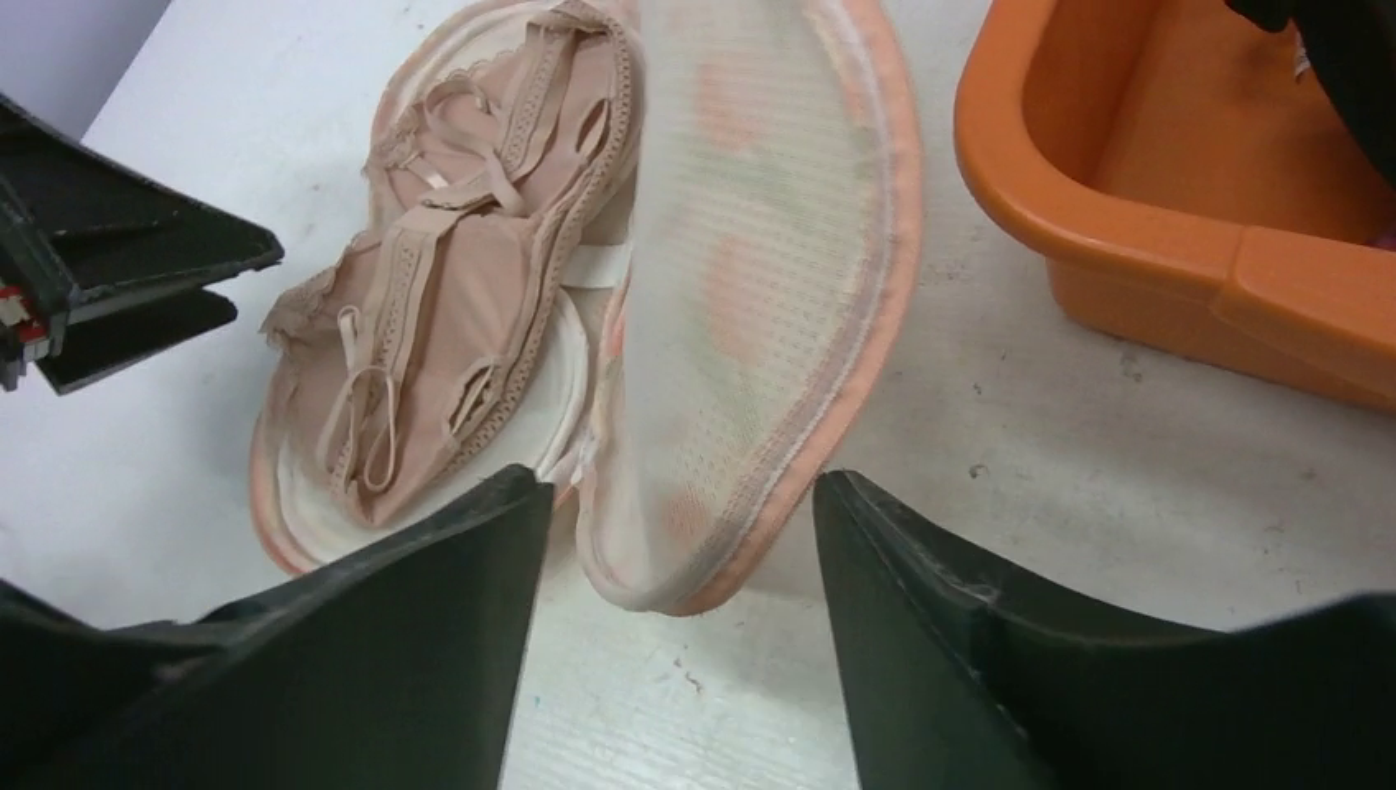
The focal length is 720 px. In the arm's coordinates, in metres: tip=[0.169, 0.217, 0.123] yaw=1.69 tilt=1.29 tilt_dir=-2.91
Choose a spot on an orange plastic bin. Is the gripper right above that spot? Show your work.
Orange plastic bin: pixel (1161, 160)
Spot straight below the gripper: (692, 492)
Gap right in the picture ≈ 0.145 m
Gap up in the picture ≈ 0.142 m
Picture right, in the arm's axes = (cos(yaw), sin(yaw)) = (cos(1.69), sin(1.69)) = (-0.119, 0.993)
Picture up, in the arm's axes = (-sin(yaw), cos(yaw)) = (-0.993, -0.119)
Move = gap right × picture right + gap up × picture up = 0.145 × (-0.119, 0.993) + 0.142 × (-0.993, -0.119) = (-0.158, 0.127) m
New position = tip + move = (0.169, 0.217) + (-0.158, 0.127) = (0.011, 0.344) m
Distance to move = √((-0.158)² + 0.127²) = 0.203 m
Lined up (within 0.02 m)? 0.203 ≥ 0.02, so no
